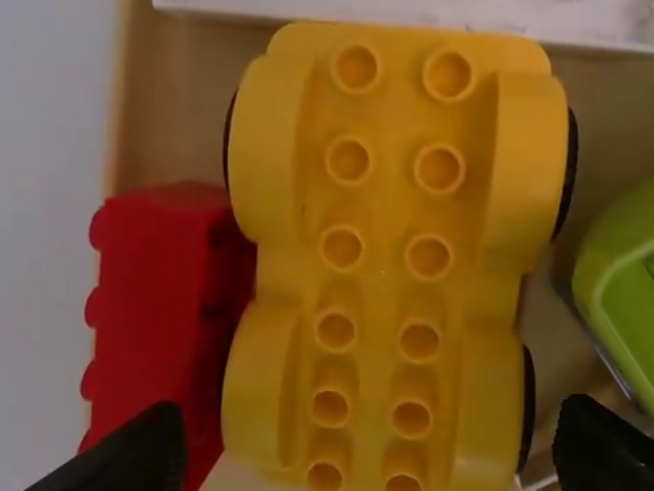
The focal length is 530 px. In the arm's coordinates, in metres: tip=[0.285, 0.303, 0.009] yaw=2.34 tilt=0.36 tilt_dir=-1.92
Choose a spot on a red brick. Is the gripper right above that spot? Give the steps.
Red brick: pixel (149, 300)
Where the gripper would land: (376, 414)
Error right in the image ≈ -0.041 m
Error up in the image ≈ 0.023 m
Image right, in the arm's axes = (cos(yaw), sin(yaw)) = (cos(2.34), sin(2.34)) = (-0.696, 0.718)
Image up, in the arm's axes = (-sin(yaw), cos(yaw)) = (-0.718, -0.696)
Move = error right × image right + error up × image up = -0.041 × (-0.696, 0.718) + 0.023 × (-0.718, -0.696) = (0.012, -0.045) m
Goal = tip + move = (0.285, 0.303) + (0.012, -0.045) = (0.297, 0.258) m
Length of the move = √(0.012² + (-0.045)²) = 0.047 m
Lined up (within 0.02 m)? 0.047 ≥ 0.02, so no
